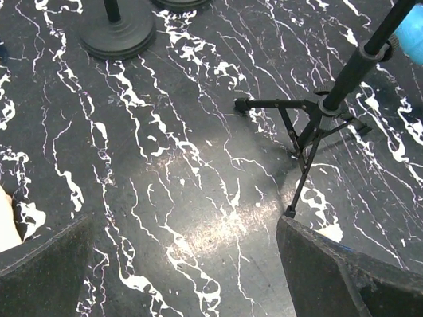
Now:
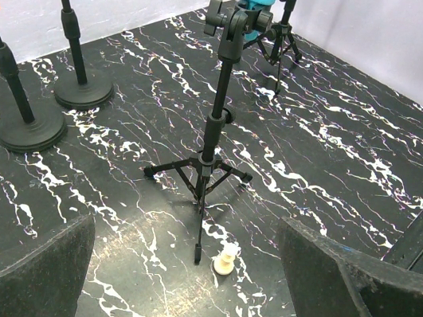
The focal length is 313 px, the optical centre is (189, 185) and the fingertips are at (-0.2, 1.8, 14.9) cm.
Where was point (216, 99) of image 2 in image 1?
[381, 26]
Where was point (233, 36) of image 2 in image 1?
out of view
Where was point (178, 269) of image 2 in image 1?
[260, 235]
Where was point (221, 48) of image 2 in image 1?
out of view
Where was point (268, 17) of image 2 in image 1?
out of view
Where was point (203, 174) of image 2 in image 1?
[321, 125]
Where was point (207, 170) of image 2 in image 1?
[327, 121]
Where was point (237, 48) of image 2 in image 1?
out of view
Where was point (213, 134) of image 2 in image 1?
[357, 77]
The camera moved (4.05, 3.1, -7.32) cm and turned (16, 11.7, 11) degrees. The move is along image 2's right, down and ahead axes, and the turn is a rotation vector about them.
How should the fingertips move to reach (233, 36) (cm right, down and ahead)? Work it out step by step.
Same point in image 1: out of view, so can't triangulate
Depth ≈ 26.1 cm
Right of the camera ≈ 3.7 cm
Down from the camera ≈ -12.6 cm
Offset = (right, down, depth) - fingertips = (3.7, -12.6, 26.1) - (-0.2, 1.8, 14.9) = (3.9, -14.4, 11.2) cm
Between the fingers? no
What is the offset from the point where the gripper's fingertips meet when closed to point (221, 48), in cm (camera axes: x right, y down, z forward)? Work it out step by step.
Same point in image 1: out of view, so can't triangulate
Depth ≈ 27.0 cm
Right of the camera ≈ 2.8 cm
Down from the camera ≈ -12.0 cm
Offset = (right, down, depth) - fingertips = (2.8, -12.0, 27.0) - (-0.2, 1.8, 14.9) = (3.0, -13.8, 12.1) cm
Between the fingers? no
